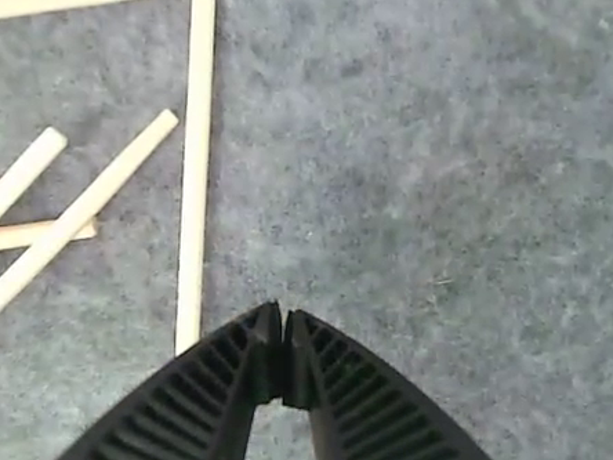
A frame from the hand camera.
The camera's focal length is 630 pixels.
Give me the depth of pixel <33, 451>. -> 160 millimeters
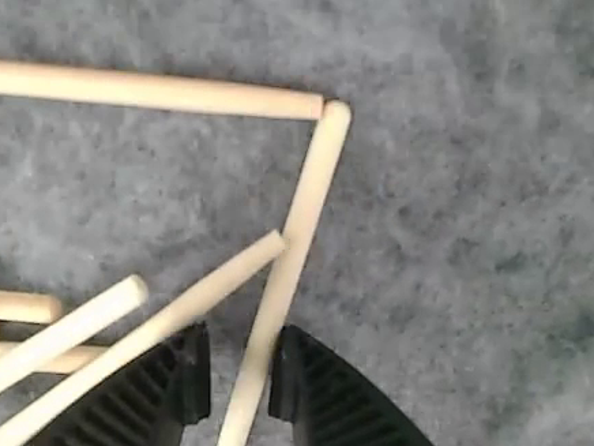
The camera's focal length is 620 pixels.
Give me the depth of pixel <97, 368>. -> 120 millimeters
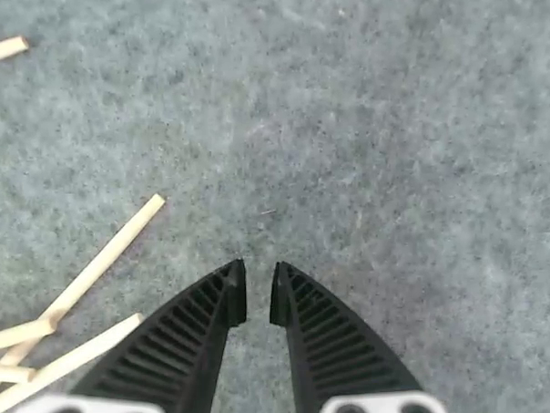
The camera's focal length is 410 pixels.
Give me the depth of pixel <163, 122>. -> 144 millimeters
